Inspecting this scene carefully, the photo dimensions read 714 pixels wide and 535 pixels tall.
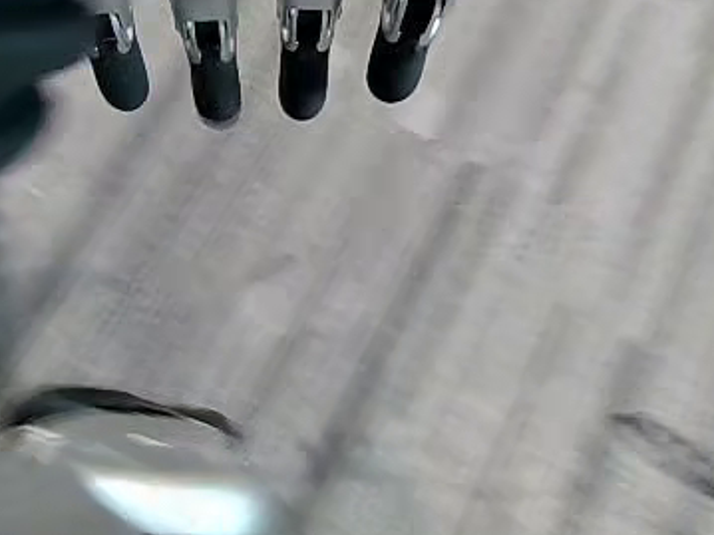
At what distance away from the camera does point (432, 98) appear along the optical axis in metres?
0.575

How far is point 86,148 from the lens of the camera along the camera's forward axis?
0.510 metres

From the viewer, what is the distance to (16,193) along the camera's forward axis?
0.492m

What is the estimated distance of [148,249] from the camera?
498 mm

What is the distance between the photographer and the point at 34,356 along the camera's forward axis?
0.463 metres

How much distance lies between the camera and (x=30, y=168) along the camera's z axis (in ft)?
1.635

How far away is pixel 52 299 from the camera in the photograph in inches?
18.73

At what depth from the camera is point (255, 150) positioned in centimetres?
53.5

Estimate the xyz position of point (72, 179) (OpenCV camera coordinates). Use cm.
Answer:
(-24.0, -7.5, 50.2)

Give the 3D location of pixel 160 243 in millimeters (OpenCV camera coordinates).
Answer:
(-163, -20, 502)

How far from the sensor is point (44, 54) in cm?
5.9

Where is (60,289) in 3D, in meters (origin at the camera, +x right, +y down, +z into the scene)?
(-0.239, 0.018, 0.479)
